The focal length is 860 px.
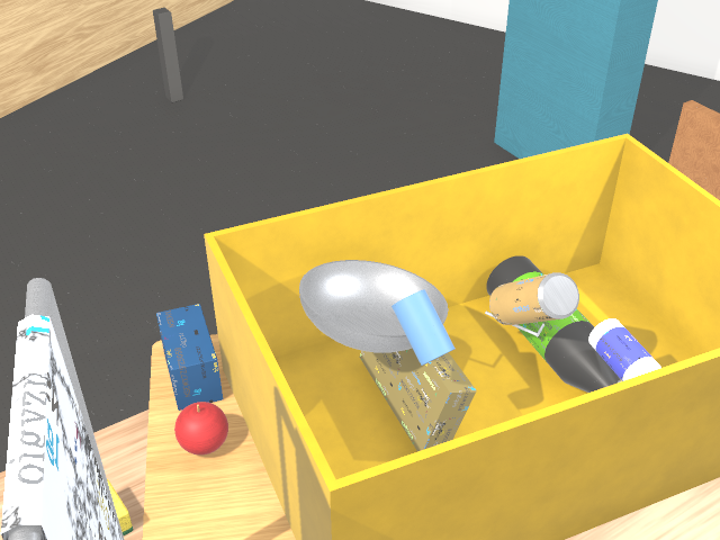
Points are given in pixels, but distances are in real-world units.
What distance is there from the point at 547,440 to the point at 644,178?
19.90 inches

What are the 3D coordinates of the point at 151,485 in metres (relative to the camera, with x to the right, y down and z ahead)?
(-0.240, 0.248, 0.996)

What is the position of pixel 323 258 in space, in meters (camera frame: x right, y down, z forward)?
(-0.046, -0.015, 1.091)

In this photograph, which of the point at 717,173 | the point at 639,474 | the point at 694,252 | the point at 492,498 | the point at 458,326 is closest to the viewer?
the point at 492,498

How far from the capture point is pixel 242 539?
0.938 metres

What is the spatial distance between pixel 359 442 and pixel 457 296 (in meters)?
0.292

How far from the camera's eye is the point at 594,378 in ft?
3.457

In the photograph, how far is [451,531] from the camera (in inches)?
32.81

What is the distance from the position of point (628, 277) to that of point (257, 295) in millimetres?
549

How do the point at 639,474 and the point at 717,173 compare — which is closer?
the point at 639,474

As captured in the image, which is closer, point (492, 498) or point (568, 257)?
point (492, 498)

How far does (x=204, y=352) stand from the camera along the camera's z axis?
106.5cm

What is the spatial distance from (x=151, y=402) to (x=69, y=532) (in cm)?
59.3

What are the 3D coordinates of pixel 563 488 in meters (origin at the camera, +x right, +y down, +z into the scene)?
(0.205, 0.221, 0.872)

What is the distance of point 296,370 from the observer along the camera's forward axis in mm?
1138

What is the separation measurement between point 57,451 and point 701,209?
84.8 centimetres

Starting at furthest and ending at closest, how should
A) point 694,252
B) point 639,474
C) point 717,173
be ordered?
point 717,173 > point 694,252 > point 639,474

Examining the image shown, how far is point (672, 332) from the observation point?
119.5 cm

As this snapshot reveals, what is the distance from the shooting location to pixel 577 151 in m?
1.162

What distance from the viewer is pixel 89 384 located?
231.4 centimetres

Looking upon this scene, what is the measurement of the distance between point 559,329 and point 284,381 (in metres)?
0.428

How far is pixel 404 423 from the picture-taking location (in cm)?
104.0
